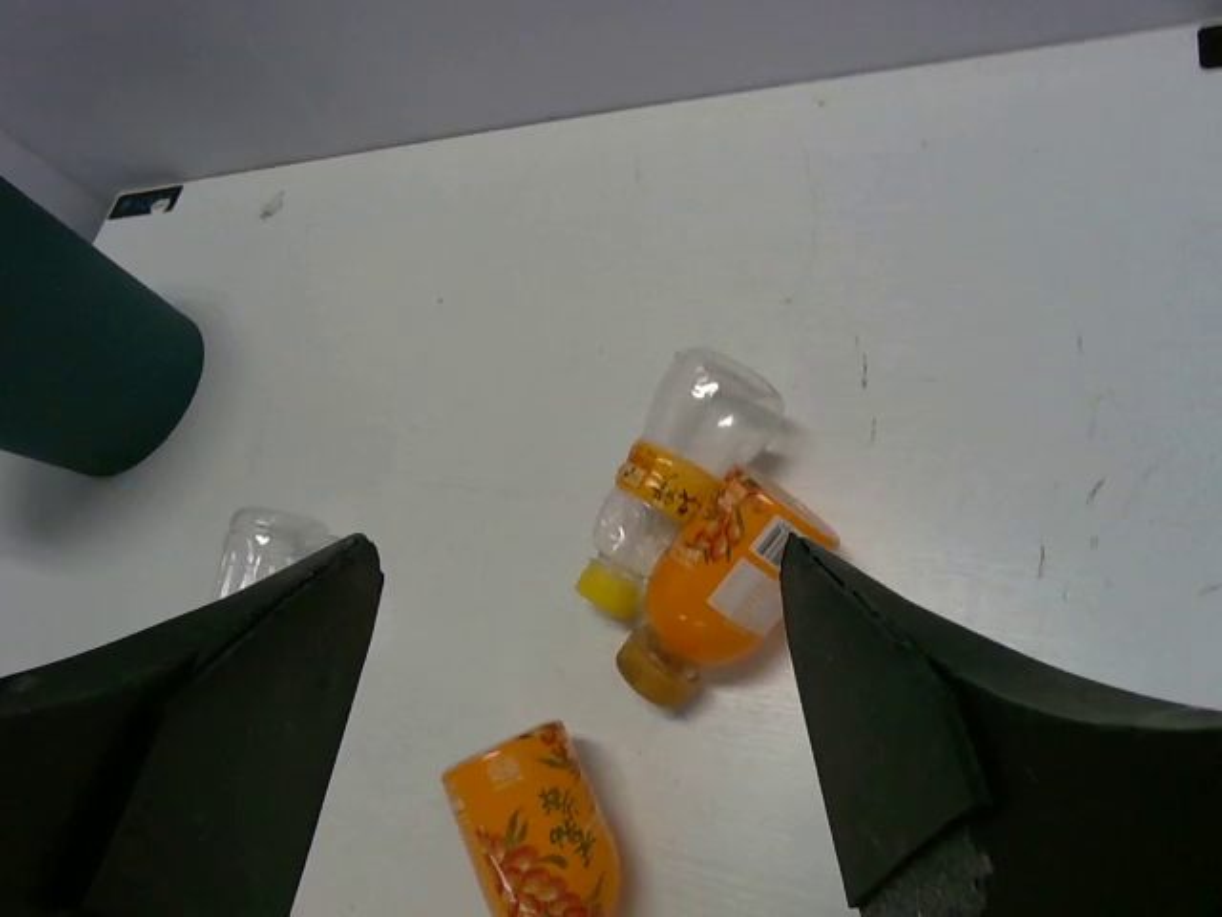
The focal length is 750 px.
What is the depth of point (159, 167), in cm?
77.2
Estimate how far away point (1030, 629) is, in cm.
33.8
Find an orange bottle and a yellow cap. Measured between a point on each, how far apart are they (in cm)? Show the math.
Orange bottle: pixel (715, 587), depth ≈ 33.7 cm
Yellow cap: pixel (646, 673), depth ≈ 36.0 cm
Difference in the image plane ≈ 5.4 cm
Depth difference = 36.0 − 33.7 = 2.3 cm
Distance = √(difference in the image plane² + depth difference²) = √(5.4² + 2.3²) = 5.9 cm
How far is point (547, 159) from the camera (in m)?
0.584
